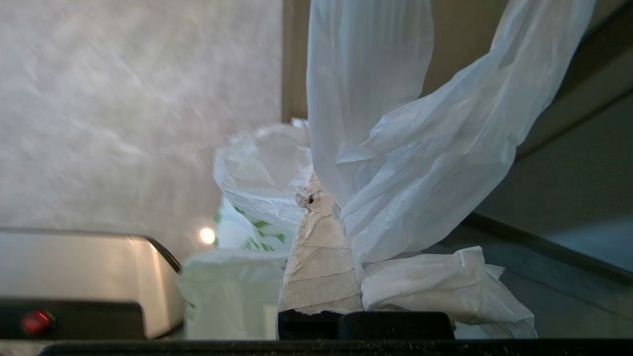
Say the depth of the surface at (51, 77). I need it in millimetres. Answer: approximately 872 millimetres
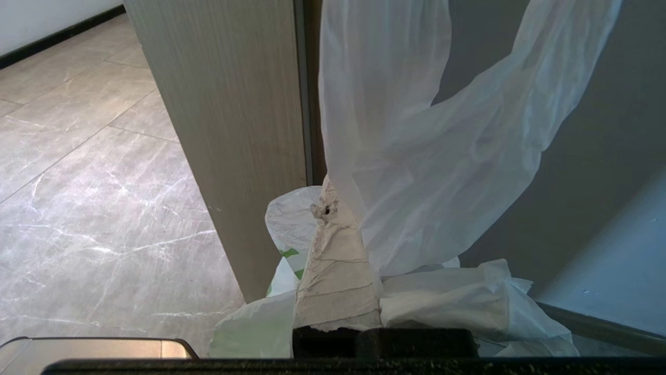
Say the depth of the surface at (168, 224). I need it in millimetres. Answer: approximately 947 millimetres
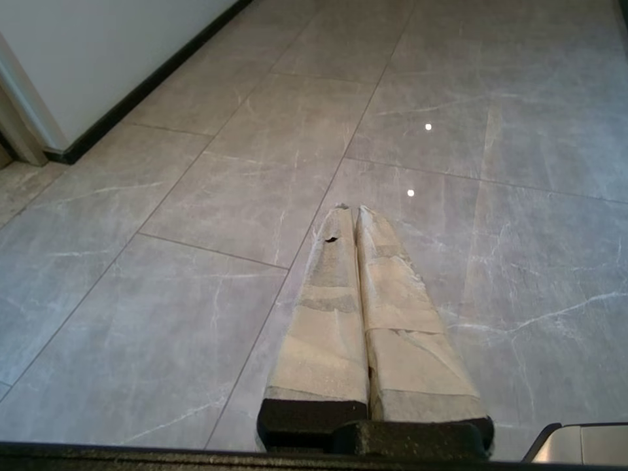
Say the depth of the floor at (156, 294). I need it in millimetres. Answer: approximately 939 millimetres
